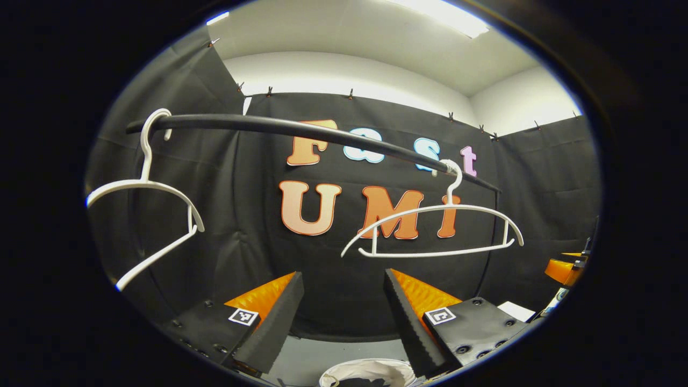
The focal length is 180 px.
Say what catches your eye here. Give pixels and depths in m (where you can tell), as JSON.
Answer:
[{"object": "black rail", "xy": [301, 128], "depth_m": 0.166}, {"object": "white laundry hamper", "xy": [371, 368]}]

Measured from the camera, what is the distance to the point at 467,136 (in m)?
1.111

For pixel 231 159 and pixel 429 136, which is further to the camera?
pixel 429 136

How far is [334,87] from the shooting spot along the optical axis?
1.113 meters

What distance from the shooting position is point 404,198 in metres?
0.970

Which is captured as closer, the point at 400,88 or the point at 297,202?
the point at 297,202

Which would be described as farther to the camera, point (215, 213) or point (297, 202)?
point (297, 202)

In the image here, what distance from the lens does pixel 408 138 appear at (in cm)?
104.6

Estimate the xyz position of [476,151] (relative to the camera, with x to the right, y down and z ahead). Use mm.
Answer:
(1140, -424, 1091)

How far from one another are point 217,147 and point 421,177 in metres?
1.216

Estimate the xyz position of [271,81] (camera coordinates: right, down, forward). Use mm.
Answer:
(-638, -1146, 1114)

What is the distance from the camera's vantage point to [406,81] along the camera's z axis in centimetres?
176.8

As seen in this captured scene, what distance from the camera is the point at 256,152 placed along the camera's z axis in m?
0.980

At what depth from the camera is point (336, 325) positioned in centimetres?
91.9

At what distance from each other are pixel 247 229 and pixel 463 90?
3742mm

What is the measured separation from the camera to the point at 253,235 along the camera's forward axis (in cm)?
91.5

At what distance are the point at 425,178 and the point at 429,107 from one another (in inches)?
31.38

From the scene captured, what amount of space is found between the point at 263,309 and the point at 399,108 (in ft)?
4.602
